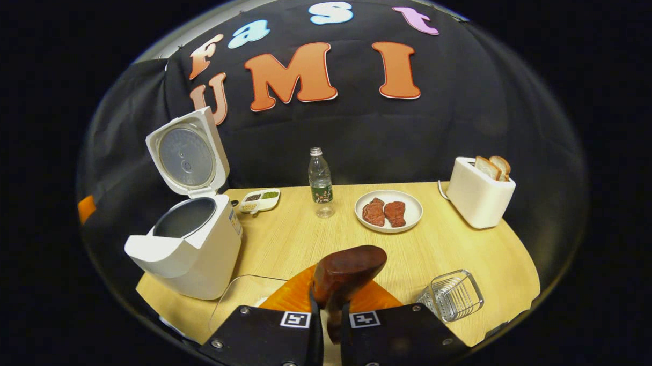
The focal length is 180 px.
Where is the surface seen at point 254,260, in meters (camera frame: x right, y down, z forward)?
(-0.179, 0.216, 0.359)

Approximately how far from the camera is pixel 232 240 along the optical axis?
349 mm

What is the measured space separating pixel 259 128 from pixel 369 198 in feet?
1.810

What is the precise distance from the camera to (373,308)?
71 mm

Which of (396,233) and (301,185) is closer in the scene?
(396,233)

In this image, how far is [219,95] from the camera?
0.595 metres

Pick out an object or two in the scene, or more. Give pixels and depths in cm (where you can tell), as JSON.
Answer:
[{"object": "toaster", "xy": [480, 192]}, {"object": "clear container", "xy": [241, 302]}, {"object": "wire chopstick holder", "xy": [449, 297]}, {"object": "dark wooden spoon", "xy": [348, 270]}, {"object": "water bottle", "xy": [320, 184]}, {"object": "cooker", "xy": [189, 246], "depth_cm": 19.1}]

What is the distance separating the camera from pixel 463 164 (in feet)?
1.272

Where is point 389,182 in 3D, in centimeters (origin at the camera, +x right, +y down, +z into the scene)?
(27.6, -0.5, 71.4)

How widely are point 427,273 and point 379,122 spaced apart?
0.577 m

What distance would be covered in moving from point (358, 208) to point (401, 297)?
319mm

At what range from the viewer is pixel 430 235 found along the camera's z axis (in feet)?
1.181

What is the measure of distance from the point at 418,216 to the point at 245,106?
798 millimetres

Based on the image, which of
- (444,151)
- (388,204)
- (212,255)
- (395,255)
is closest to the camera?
(212,255)

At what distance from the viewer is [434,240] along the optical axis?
337 millimetres

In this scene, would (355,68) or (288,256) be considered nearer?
(288,256)

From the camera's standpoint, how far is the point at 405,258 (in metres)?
0.310

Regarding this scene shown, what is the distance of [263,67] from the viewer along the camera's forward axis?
0.516 metres
